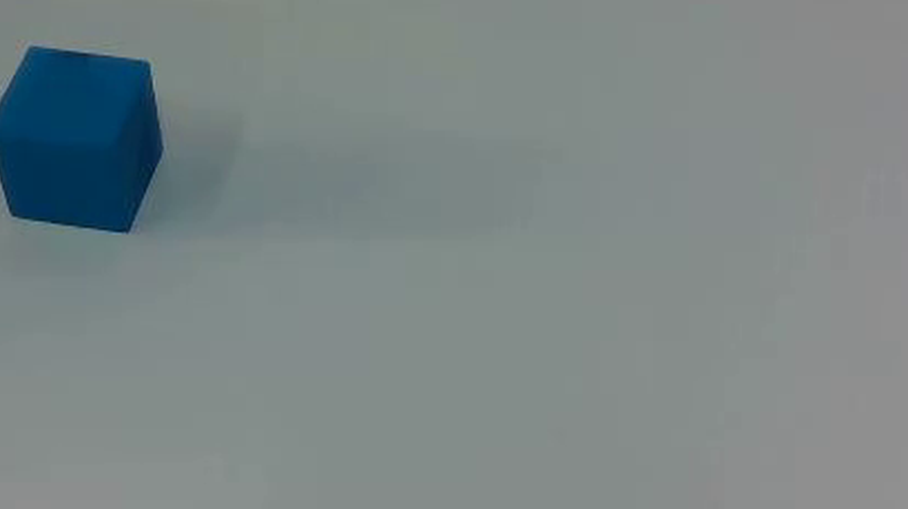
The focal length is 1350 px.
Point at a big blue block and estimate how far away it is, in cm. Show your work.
Location: (74, 127)
Endpoints: (62, 221), (86, 55)
Size in pixels = √((86 - 62)² + (221 - 55)²) = 168 px
Physical size ≈ 6.6 cm
Depth = focal length × physical size / size in pixels = 1350 × 6.6 / 168 = 53.0 cm
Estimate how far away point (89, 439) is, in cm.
47.1
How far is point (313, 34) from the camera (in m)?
0.609
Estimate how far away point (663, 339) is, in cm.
48.8
